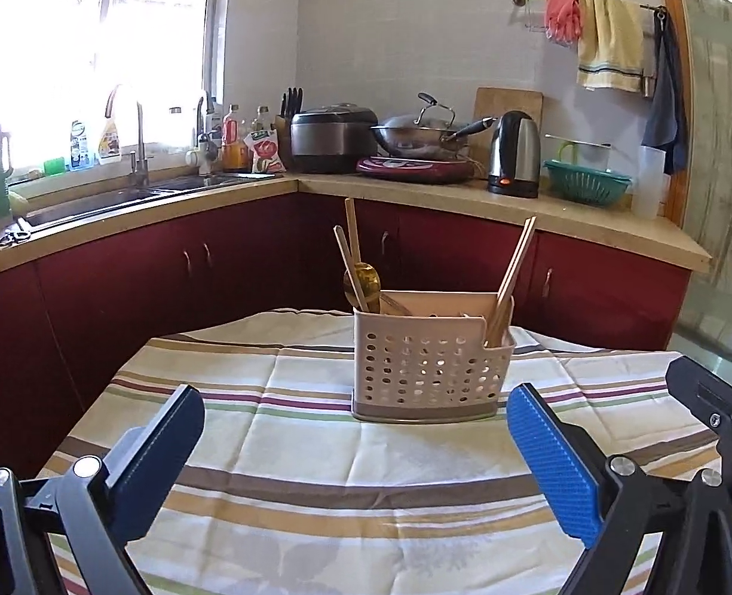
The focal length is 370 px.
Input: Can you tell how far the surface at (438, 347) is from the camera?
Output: Approx. 381mm.
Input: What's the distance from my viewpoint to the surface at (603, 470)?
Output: Approx. 67mm.
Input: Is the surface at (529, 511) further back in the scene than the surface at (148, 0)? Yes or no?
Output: No.
